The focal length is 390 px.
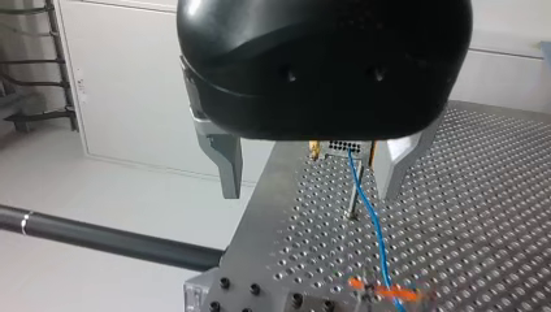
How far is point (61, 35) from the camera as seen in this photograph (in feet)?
5.051

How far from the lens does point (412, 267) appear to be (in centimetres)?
43.8

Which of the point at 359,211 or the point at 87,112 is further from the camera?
the point at 87,112

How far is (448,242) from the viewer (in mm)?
480

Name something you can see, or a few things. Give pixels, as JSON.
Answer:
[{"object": "rounded black housing", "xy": [325, 64]}]

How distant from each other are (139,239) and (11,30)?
1.754m

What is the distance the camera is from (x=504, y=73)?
1285 mm

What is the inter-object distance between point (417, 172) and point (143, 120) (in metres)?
1.330

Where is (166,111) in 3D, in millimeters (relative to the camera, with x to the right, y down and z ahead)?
(-464, -235, 1624)

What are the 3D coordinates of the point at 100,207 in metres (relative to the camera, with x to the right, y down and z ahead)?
(-0.696, 0.152, 1.539)

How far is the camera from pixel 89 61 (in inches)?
61.89

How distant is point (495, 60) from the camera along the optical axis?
1.273 metres

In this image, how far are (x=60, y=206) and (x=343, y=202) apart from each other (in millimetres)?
1369

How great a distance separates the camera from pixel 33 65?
1859 mm

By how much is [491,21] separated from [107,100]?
1519 mm

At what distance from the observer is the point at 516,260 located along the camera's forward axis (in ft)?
1.515

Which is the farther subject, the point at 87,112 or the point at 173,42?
the point at 87,112

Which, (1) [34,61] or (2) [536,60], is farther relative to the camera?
(1) [34,61]
